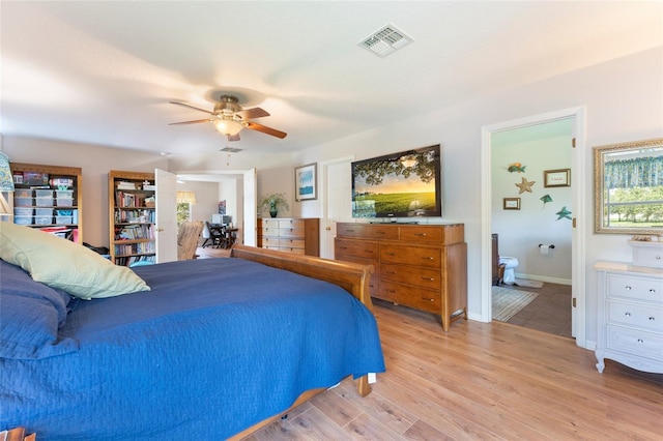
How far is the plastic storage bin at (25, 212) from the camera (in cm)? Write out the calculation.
Edge pixels: (13, 212), (33, 212)
Actual span: about 28.0 cm
Apparent span = 33 - 13 = 20 px
Focal length: about 290 px
Depth = focal length * actual span / apparent span = 290 * 28.0 / 20 = 406.0 cm
